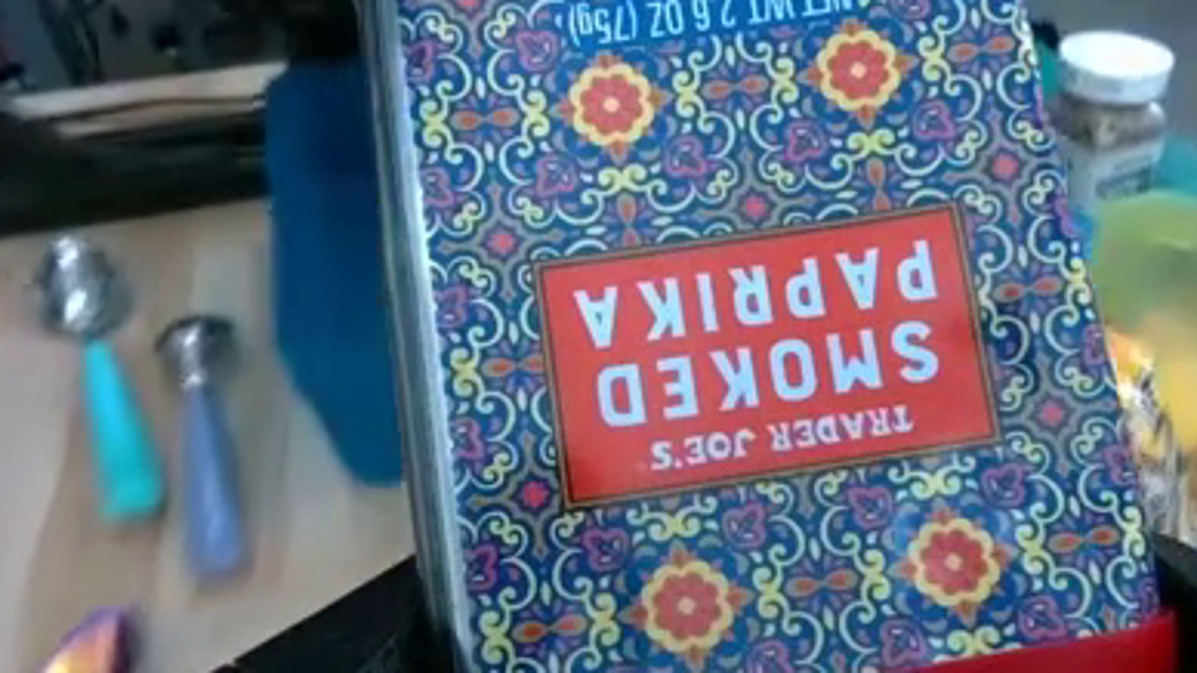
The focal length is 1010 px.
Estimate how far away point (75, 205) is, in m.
0.517
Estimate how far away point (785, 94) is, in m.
0.091
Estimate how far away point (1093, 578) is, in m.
0.086
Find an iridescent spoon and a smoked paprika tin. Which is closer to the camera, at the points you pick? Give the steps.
Iridescent spoon: at (81, 285), depth ≈ 45.6 cm
Smoked paprika tin: at (778, 529), depth ≈ 8.5 cm
Compare the depths: 8.5 < 45.6
Closer to the camera: smoked paprika tin
